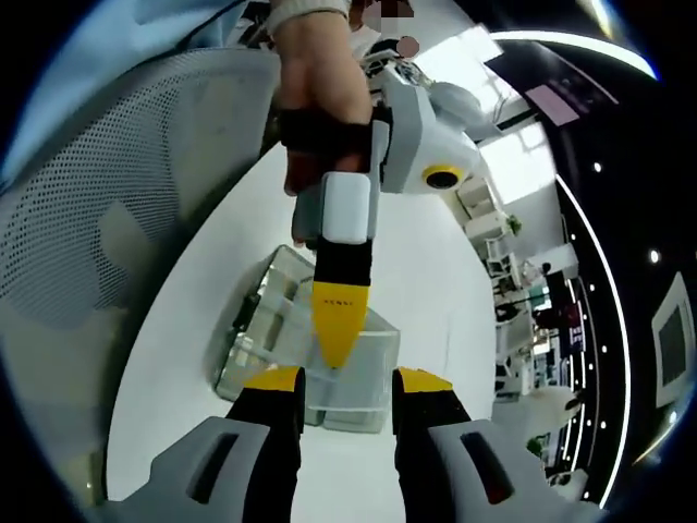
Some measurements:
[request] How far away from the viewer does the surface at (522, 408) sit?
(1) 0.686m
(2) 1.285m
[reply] 1
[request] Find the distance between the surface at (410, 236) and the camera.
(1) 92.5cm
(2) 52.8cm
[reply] 2
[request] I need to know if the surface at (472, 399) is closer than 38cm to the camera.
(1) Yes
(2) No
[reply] 2
